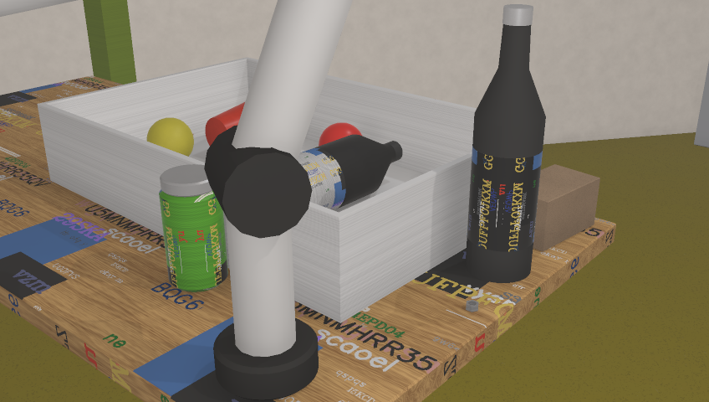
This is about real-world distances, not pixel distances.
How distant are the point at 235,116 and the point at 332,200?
0.29 m

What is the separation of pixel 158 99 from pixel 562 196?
681 millimetres

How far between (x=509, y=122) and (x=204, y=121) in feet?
2.28

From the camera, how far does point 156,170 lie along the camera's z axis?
37.14 inches

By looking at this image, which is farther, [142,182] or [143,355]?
[142,182]

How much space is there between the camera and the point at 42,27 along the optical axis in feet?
10.19

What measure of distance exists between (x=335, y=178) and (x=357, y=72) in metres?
2.54

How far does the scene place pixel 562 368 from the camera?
2100 millimetres

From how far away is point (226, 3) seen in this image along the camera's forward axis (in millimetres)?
3224

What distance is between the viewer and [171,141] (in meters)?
1.17

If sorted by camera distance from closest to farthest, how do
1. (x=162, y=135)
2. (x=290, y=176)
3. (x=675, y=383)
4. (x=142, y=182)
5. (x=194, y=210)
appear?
(x=290, y=176) < (x=194, y=210) < (x=142, y=182) < (x=162, y=135) < (x=675, y=383)

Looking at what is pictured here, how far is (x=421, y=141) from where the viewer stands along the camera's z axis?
1.16 meters

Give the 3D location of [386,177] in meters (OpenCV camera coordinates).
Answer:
(0.049, -0.036, 1.157)

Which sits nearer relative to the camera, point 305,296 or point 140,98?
point 305,296

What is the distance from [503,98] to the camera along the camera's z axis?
79.4 cm

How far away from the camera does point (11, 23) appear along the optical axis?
3077mm

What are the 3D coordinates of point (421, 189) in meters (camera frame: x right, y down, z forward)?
(0.074, -0.012, 0.838)
